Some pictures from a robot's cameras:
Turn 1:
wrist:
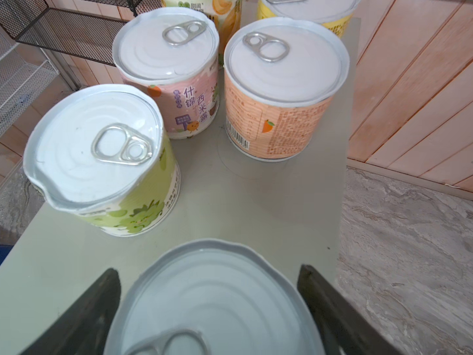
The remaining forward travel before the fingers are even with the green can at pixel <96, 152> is 44 millimeters.
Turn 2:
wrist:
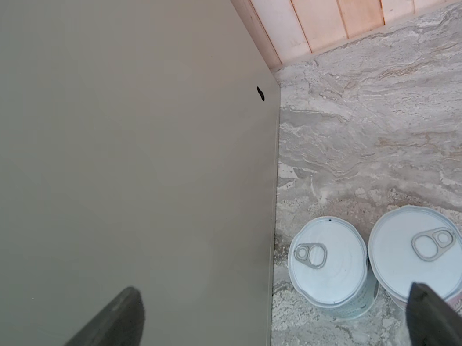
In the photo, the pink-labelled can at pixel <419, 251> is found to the right of the gripper.
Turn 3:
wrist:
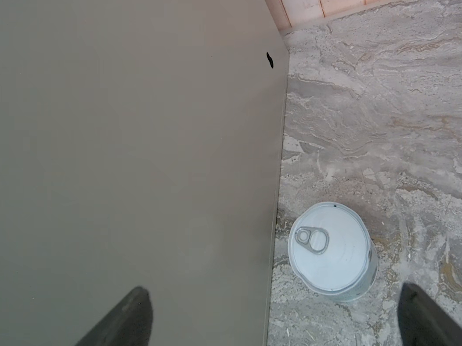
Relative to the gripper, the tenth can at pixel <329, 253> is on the right.
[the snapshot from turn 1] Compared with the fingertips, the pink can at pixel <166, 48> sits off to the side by 24 millimeters left.
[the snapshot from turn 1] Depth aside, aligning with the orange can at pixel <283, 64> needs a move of 51 millimeters right and 73 millimeters up.
